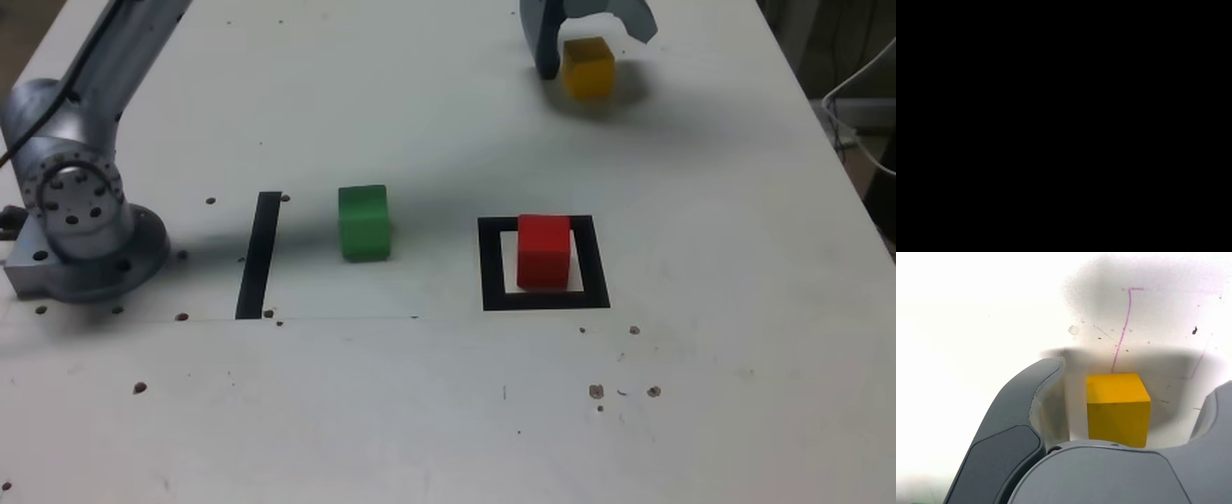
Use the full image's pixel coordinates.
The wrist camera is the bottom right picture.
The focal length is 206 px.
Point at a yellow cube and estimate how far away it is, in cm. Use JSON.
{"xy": [1117, 415], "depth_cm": 13.0}
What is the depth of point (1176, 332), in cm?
14.5
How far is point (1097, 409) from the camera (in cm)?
13.0
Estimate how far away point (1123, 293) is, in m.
0.136
